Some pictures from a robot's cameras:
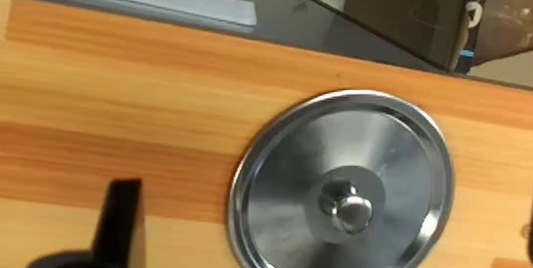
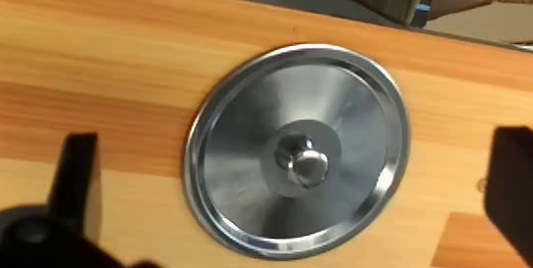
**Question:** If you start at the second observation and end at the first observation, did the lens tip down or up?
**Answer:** up

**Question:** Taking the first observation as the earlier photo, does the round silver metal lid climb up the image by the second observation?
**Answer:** yes

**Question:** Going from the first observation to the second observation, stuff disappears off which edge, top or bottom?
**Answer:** top

